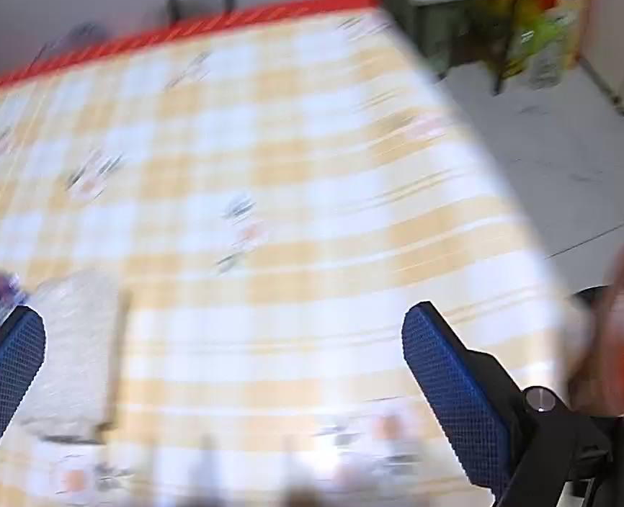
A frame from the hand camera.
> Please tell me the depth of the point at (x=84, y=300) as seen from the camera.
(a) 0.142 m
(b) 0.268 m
b
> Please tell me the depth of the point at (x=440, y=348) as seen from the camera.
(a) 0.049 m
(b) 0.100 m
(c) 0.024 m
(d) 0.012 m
b
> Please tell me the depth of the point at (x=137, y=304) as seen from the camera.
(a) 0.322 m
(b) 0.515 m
a
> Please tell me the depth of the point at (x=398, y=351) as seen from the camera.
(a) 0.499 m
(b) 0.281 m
b
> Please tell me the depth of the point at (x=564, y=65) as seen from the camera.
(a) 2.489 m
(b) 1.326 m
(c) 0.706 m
b
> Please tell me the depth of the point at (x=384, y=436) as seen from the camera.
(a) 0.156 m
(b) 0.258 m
b
